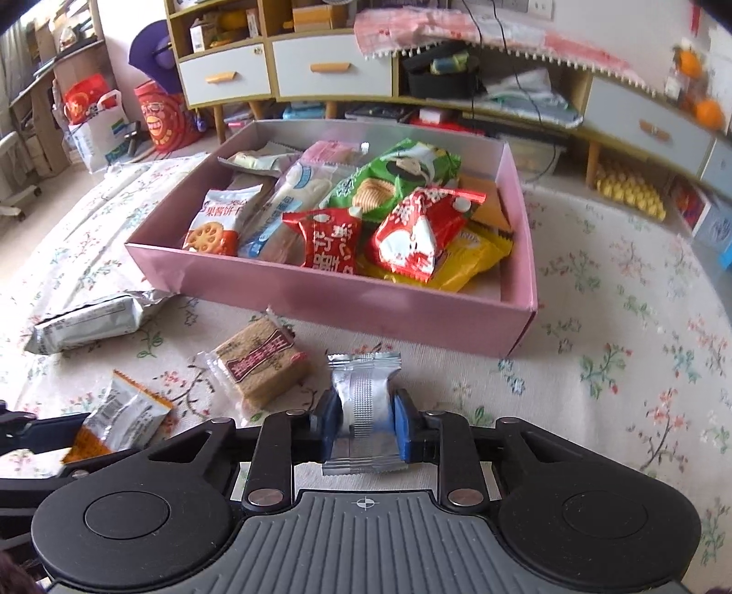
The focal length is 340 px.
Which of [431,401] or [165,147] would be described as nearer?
[431,401]

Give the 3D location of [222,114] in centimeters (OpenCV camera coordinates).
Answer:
(-53.4, -74.1, 101.6)

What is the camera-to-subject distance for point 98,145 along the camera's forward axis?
1.115 meters

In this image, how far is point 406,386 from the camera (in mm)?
174

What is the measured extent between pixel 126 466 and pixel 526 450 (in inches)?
3.59

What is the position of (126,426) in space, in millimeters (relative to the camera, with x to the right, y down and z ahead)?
(-131, 61, 146)

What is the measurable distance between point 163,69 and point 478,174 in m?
1.317

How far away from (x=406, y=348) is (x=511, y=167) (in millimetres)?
169

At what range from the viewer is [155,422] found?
153 mm

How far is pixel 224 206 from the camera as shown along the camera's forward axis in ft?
0.683

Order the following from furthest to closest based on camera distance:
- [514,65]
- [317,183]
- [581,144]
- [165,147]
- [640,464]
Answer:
1. [165,147]
2. [581,144]
3. [514,65]
4. [317,183]
5. [640,464]

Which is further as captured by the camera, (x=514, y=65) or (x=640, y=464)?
(x=514, y=65)

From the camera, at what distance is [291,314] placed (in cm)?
19.7

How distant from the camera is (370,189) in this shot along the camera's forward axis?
0.706 feet

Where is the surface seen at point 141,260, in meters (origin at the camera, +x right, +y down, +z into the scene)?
(-0.152, -0.037, 0.192)

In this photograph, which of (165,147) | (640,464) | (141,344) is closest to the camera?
(640,464)

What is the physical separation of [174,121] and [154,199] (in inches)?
46.54

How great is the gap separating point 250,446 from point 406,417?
4.5 cm

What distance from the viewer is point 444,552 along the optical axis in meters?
0.043

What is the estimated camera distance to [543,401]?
0.536 feet

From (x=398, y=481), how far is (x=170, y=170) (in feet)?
1.336

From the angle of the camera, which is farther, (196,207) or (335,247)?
(196,207)

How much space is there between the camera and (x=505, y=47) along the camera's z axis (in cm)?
62.1
